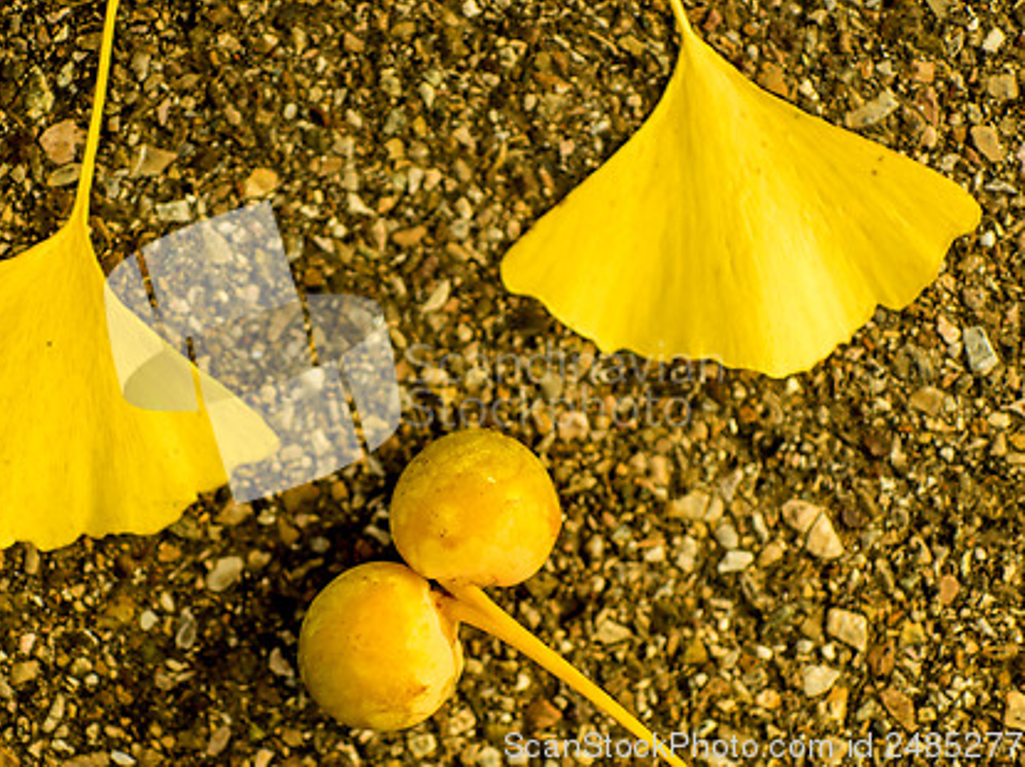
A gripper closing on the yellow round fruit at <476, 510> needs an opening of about 2.4 cm.
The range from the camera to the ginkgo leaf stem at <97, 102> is 26.4 cm.
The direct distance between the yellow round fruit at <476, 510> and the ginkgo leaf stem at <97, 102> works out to 8.8 cm.
